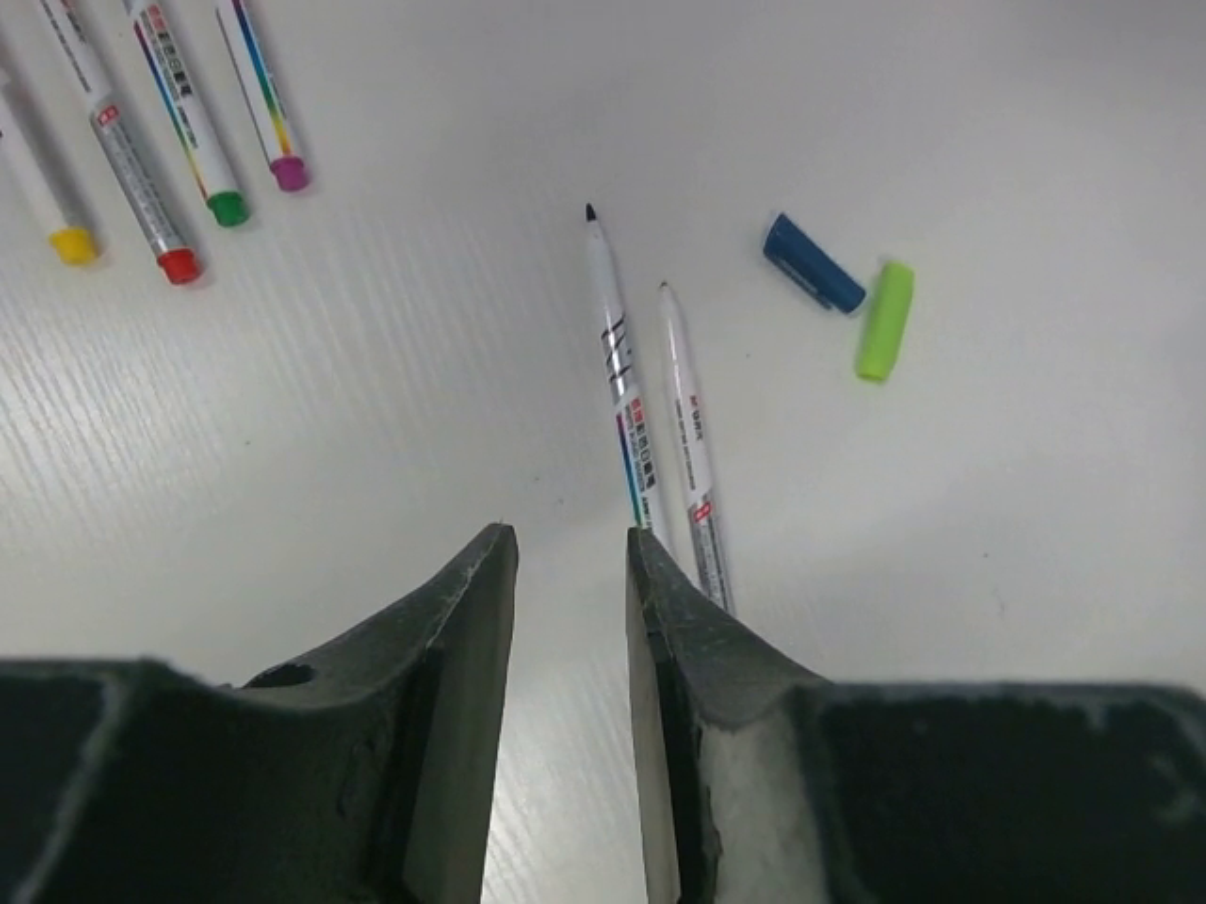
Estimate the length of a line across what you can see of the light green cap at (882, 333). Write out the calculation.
Real size ~ 4.3 cm
Edge pixels: (871, 381), (900, 264)
Size in the image = sqrt((900 - 871)**2 + (381 - 264)**2) = 121 px
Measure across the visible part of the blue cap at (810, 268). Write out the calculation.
Real size ~ 4.0 cm
Edge pixels: (770, 232), (854, 307)
Size in the image = sqrt((854 - 770)**2 + (307 - 232)**2) = 113 px
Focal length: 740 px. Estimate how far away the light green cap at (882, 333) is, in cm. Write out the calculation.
Depth = focal length * real size / size in the image = 740 * 4.3 / 121 = 26.3 cm
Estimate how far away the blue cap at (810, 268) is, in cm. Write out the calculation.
Depth = focal length * real size / size in the image = 740 * 4.0 / 113 = 26.2 cm
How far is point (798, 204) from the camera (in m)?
0.264
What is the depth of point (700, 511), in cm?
24.6
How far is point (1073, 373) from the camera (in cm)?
28.1
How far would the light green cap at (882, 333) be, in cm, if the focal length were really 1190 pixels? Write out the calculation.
Depth = focal length * real size / size in the image = 1190 * 4.3 / 121 = 42.3 cm
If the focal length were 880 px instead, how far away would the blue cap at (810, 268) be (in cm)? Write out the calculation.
Depth = focal length * real size / size in the image = 880 * 4.0 / 113 = 31.2 cm
